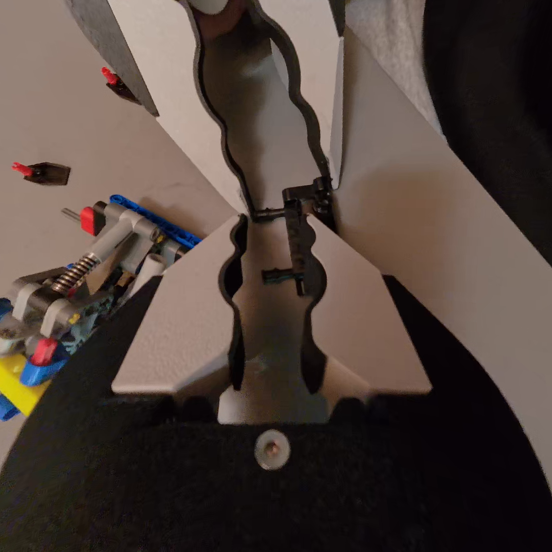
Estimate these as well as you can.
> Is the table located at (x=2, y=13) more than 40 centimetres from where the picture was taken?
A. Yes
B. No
B
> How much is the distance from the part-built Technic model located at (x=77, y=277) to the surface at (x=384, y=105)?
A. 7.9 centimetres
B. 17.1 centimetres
B
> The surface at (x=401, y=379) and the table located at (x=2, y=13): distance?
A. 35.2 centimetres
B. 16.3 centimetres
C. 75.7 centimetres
A
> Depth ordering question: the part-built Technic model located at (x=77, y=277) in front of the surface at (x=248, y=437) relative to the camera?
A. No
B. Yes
A
